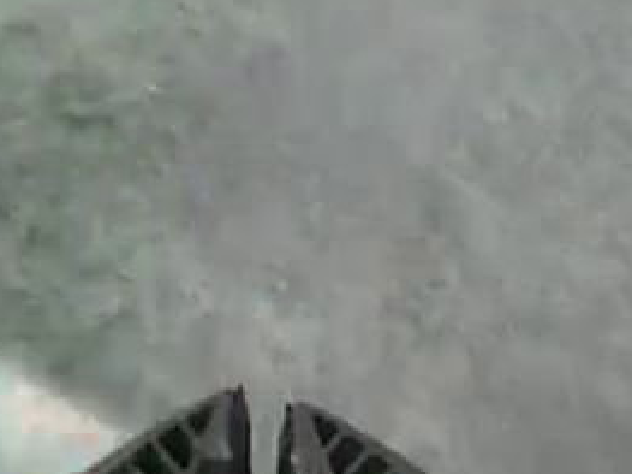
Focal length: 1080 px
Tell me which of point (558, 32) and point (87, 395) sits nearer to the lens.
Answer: point (87, 395)
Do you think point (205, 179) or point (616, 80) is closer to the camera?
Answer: point (205, 179)
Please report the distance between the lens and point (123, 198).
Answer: 36.3cm
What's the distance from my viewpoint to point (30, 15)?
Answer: 37.9cm
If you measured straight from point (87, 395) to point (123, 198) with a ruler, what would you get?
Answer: 6.7cm
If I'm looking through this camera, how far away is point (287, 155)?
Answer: 38.5cm
